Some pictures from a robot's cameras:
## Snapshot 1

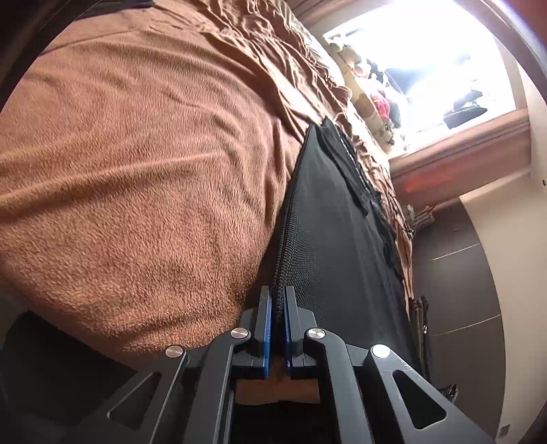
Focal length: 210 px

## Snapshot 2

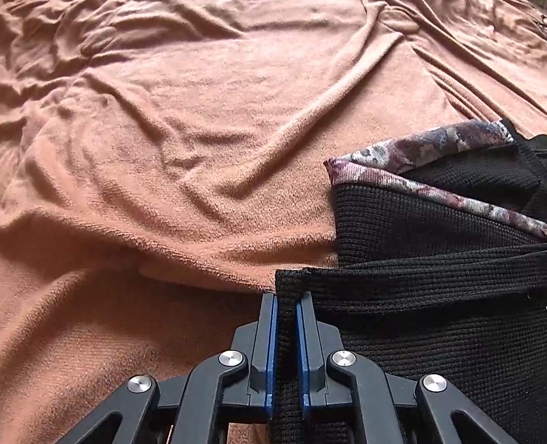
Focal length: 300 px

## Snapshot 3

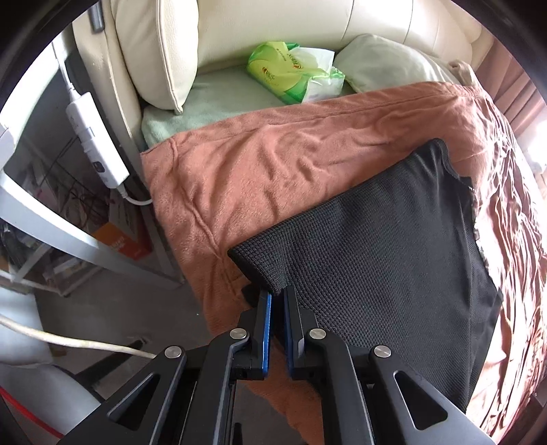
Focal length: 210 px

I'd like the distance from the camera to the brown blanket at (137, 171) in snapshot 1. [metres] 0.096 metres
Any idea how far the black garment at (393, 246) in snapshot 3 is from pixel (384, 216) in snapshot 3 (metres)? 0.028 metres
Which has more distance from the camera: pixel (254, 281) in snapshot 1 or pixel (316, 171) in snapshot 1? pixel (316, 171) in snapshot 1
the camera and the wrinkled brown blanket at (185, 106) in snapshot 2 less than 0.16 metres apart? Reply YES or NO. NO
